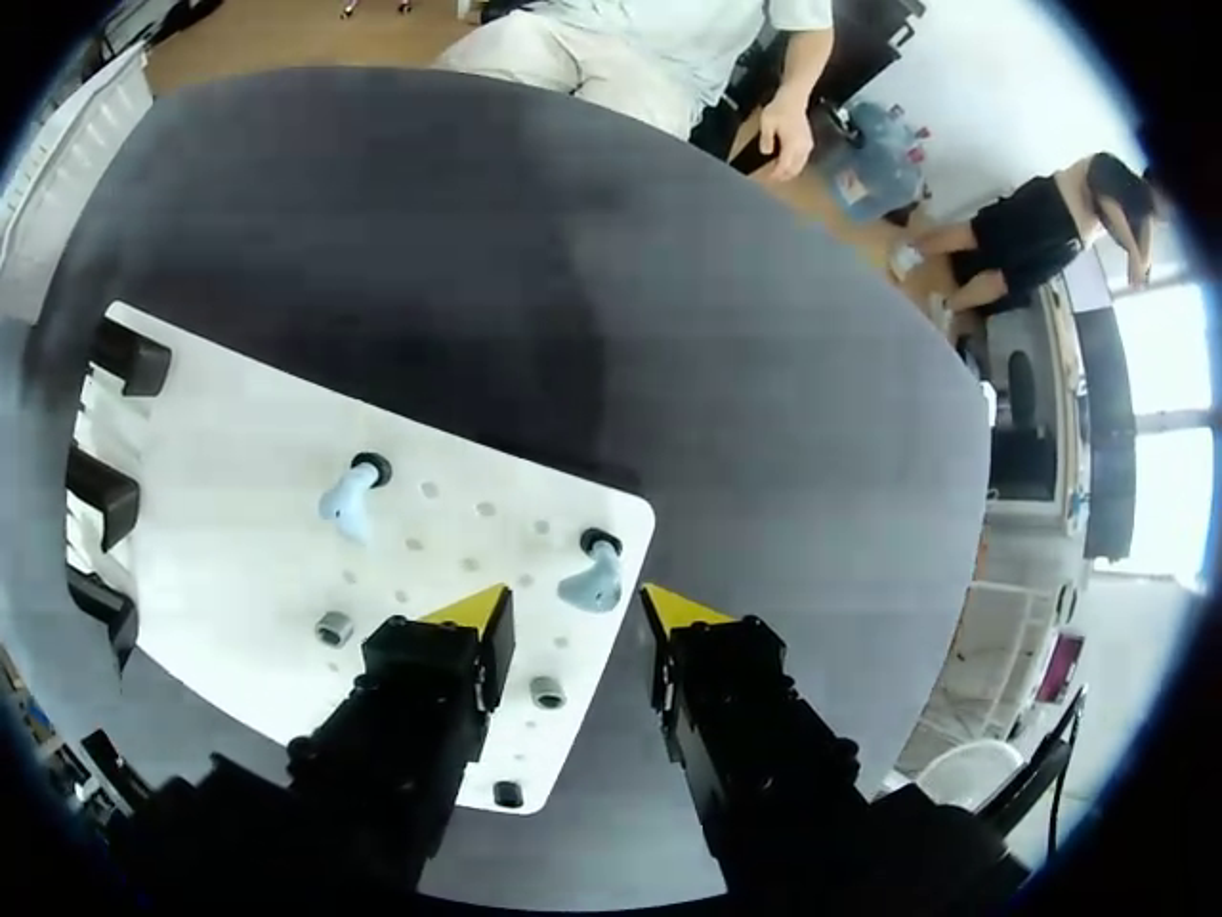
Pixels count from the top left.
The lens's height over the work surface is 14cm.
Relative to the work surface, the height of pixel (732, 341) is 0cm.
